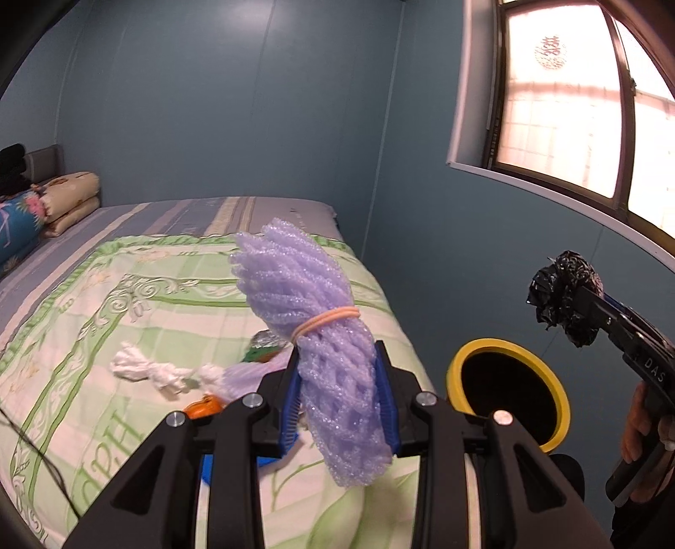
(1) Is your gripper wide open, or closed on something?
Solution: Closed on rolled bubble wrap
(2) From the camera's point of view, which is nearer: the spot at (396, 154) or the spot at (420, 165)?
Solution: the spot at (420, 165)
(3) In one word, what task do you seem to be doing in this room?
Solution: Tidying
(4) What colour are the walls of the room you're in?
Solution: The walls are blue.
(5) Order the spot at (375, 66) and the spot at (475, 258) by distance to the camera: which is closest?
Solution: the spot at (475, 258)
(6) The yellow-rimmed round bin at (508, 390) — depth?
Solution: around 443 mm
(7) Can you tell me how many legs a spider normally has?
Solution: Eight legs
